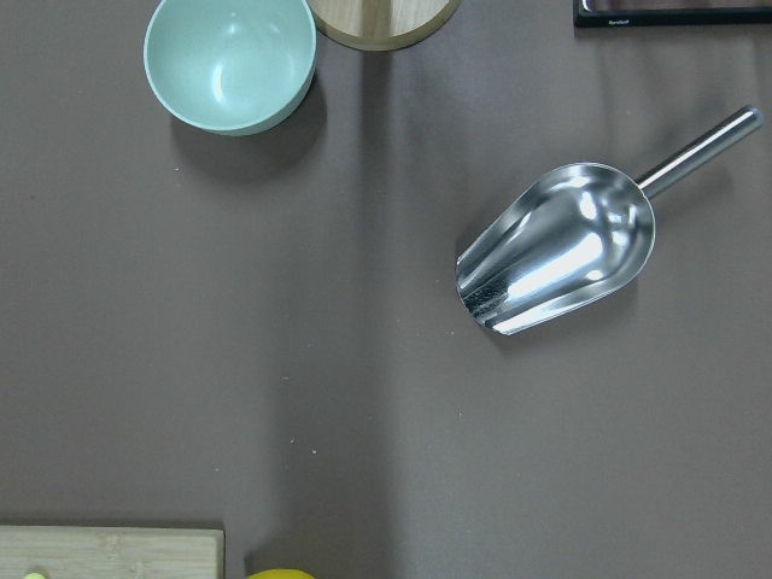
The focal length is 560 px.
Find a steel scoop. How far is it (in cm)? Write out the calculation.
Pixel: (560, 249)
Edge pixels: (588, 161), (641, 268)
Apparent span = sqrt((641 - 588)^2 + (268 - 161)^2) = 119 px
Real span ≈ 8.7 cm
Depth = focal length * real span / apparent span = 560 * 8.7 / 119 = 40.9 cm
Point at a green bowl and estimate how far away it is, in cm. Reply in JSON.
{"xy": [228, 60], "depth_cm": 47.2}
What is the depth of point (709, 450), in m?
0.413
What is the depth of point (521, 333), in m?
0.435
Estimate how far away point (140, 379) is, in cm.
45.8
